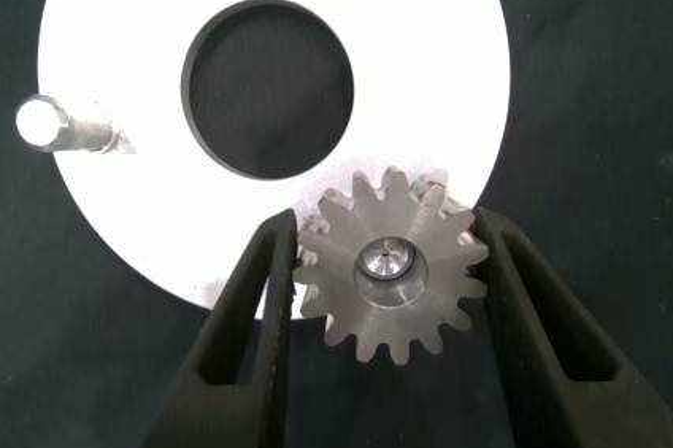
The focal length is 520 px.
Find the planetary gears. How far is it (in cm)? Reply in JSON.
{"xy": [389, 269], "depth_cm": 11.4}
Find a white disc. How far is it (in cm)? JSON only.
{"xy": [140, 186], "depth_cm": 15.9}
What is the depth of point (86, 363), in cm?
18.2
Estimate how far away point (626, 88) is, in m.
0.151
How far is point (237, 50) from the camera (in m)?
0.157
